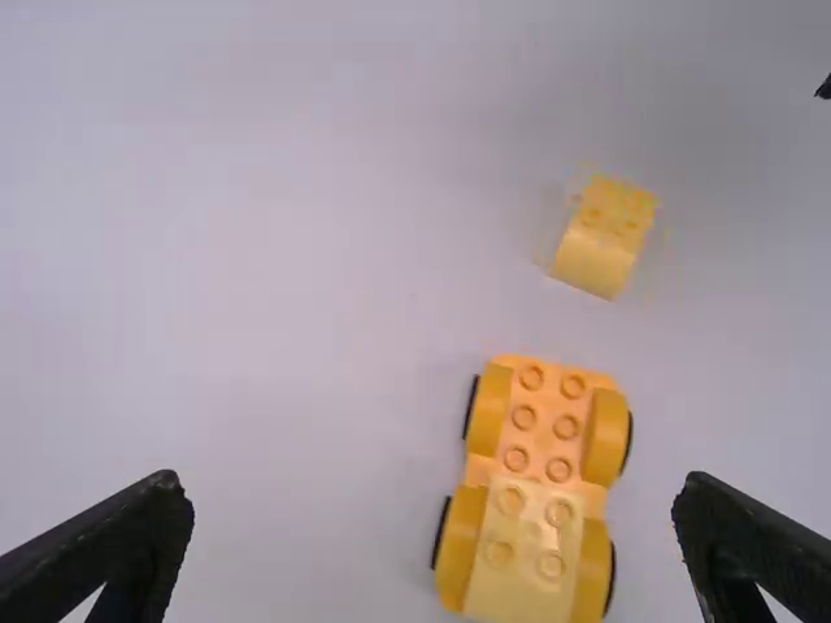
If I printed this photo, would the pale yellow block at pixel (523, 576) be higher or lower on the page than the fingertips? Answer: lower
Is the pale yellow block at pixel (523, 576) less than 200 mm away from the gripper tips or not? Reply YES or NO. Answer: YES
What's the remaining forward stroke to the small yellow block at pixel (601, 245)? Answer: 133 mm
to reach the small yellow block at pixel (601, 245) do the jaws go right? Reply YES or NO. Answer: YES
